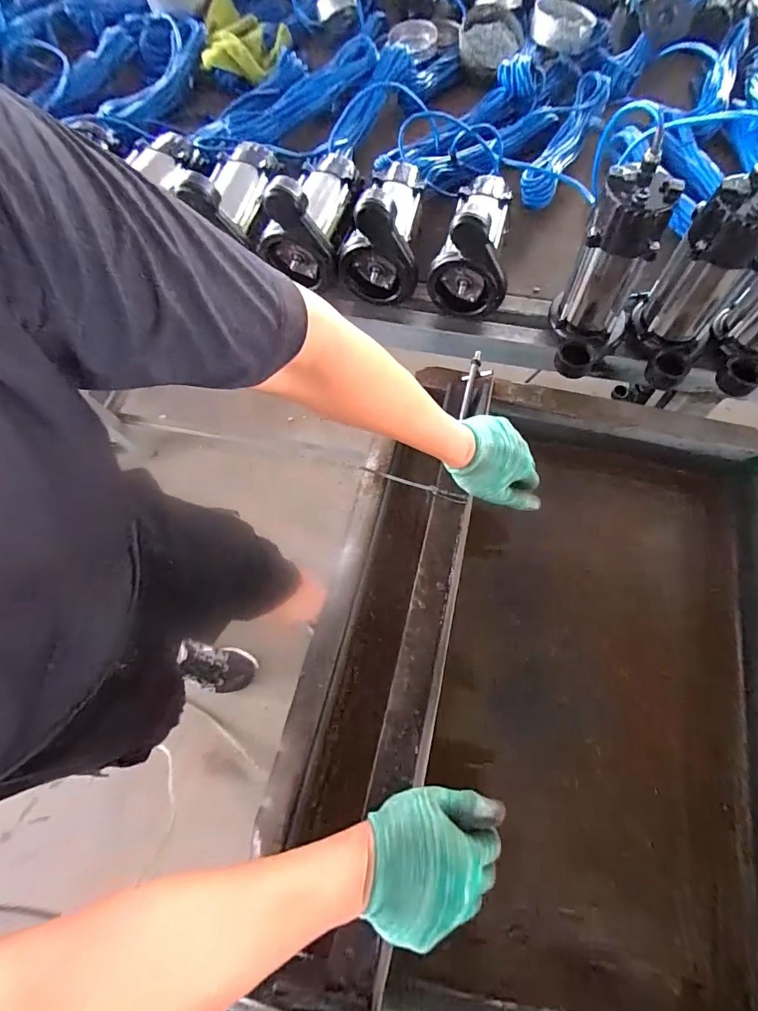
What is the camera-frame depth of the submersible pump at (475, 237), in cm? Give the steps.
Edges: (481, 175), (474, 318)
True size across the view ≈ 22.8 cm
Size in pixels = √((481 − 474)² + (318 − 175)²) = 143 px
Focal length ≈ 440 px
Distance = focal length × true size / size in pixels = 440 × 22.8 / 143 = 70.2 cm
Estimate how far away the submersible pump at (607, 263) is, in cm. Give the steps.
Edges: (652, 149), (559, 374)
True size across the view ≈ 33.4 cm
Size in pixels = √((652 − 559)² + (374 − 149)²) = 243 px
Distance = focal length × true size / size in pixels = 440 × 33.4 / 243 = 60.5 cm
